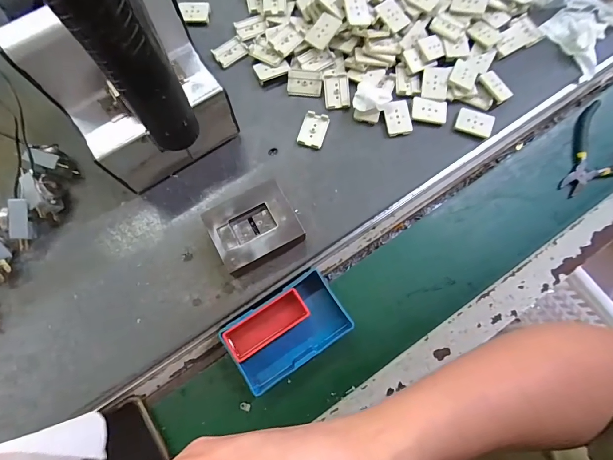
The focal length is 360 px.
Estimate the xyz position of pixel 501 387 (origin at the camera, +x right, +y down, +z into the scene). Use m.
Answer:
(0.115, 0.092, 0.209)

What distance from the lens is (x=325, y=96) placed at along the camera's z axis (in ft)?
1.301

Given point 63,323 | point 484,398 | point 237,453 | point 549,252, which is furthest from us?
point 549,252

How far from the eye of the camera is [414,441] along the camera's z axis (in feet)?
0.556

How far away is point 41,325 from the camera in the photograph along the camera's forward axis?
335mm

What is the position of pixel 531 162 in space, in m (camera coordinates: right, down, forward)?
(0.263, -0.079, 0.416)

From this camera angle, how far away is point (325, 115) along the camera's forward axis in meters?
0.388

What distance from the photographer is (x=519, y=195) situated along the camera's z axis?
1.326 ft

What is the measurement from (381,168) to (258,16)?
0.774 feet

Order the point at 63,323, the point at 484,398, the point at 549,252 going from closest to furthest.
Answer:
the point at 484,398 < the point at 63,323 < the point at 549,252

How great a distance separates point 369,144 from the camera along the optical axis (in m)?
0.387

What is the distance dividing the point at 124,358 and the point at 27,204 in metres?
0.172

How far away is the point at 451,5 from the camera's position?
1.333 feet

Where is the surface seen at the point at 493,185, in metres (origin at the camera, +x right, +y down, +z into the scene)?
(0.218, -0.051, 0.414)

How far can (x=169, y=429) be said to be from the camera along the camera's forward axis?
1.124 feet

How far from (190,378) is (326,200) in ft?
0.734

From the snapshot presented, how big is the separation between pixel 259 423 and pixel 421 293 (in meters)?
0.210

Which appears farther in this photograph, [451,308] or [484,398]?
[451,308]

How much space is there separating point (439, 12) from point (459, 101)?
0.355 ft

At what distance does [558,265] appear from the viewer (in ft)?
1.252

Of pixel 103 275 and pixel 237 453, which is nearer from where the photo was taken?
pixel 237 453

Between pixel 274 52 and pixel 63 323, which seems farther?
pixel 274 52

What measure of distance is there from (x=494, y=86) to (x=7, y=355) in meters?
0.556
